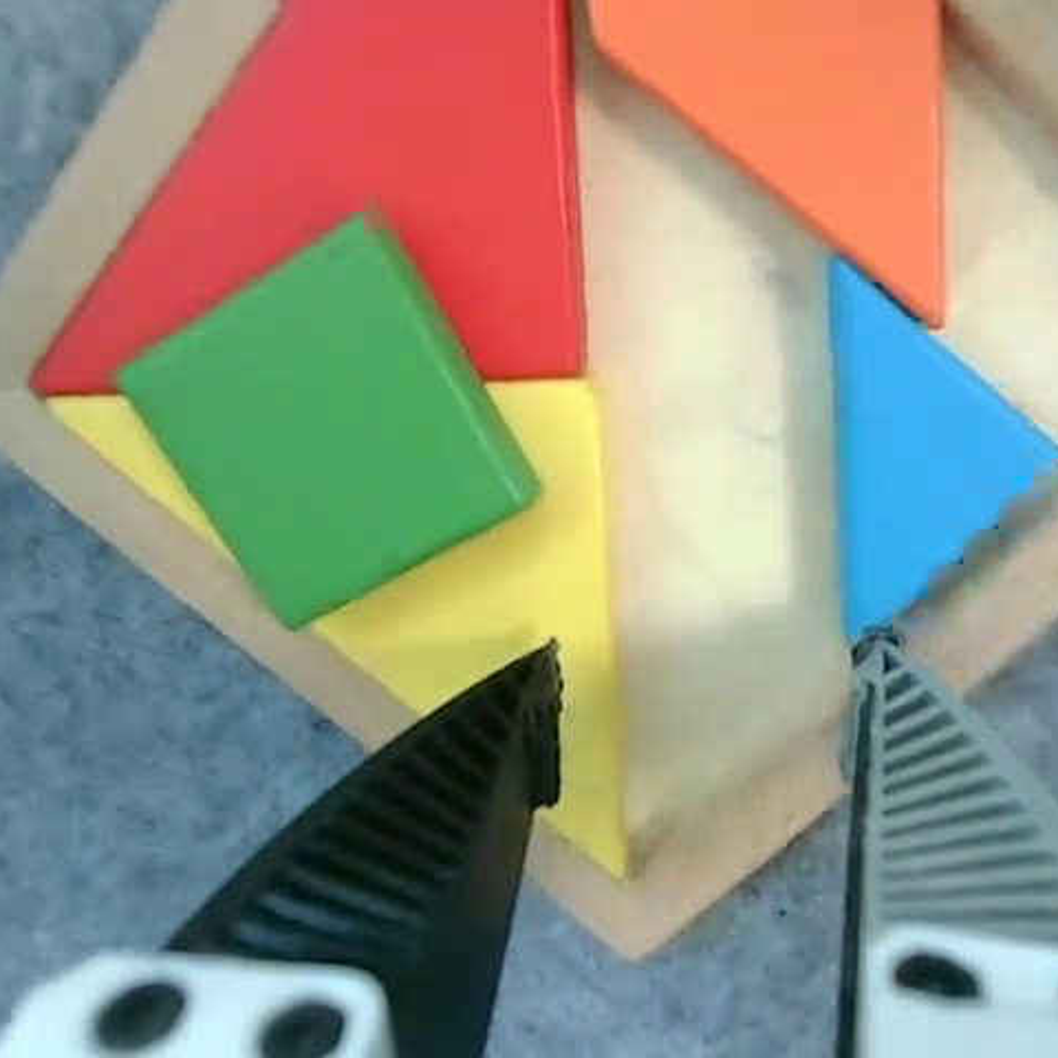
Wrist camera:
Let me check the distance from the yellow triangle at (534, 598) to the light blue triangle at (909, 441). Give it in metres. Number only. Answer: 0.047
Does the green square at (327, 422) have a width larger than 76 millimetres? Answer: No
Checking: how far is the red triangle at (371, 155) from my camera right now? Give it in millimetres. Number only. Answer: 107
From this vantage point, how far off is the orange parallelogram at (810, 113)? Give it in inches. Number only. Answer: 4.0
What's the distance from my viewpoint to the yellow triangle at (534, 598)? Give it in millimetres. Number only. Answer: 121
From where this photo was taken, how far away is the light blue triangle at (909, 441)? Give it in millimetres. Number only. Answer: 111
